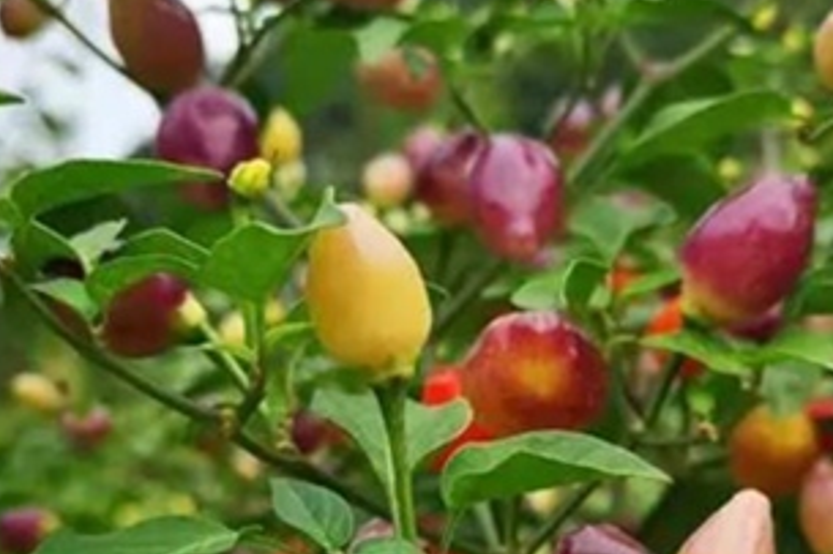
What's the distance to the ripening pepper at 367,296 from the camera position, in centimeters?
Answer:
Its depth is about 35.2 cm.
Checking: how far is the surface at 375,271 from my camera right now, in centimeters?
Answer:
35.1 cm, roughly.
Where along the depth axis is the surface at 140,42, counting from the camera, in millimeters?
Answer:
It's about 477 mm away.
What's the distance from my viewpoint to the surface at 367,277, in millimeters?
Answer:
351 mm from the camera.
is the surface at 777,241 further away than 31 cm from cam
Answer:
yes
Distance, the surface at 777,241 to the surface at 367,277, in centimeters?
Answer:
I get 7.8 cm.
